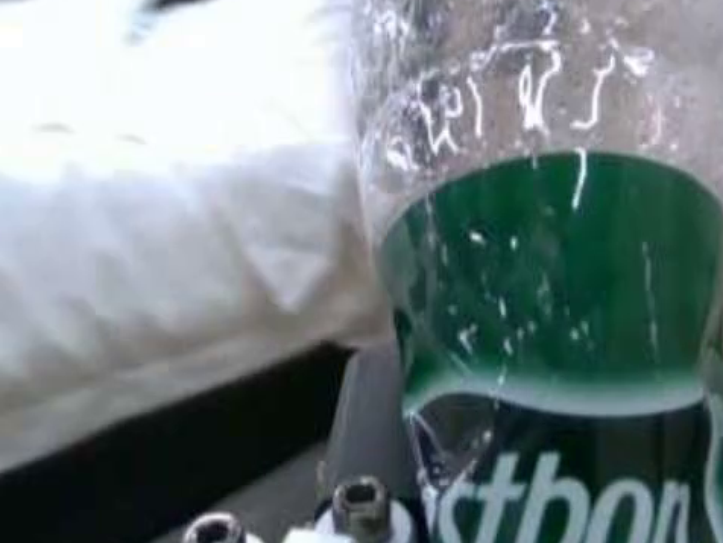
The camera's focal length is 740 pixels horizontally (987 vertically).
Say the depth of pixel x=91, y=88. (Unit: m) About 1.693 meters.
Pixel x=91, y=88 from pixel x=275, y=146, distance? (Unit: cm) I get 83.3 centimeters.
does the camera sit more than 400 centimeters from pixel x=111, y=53 no
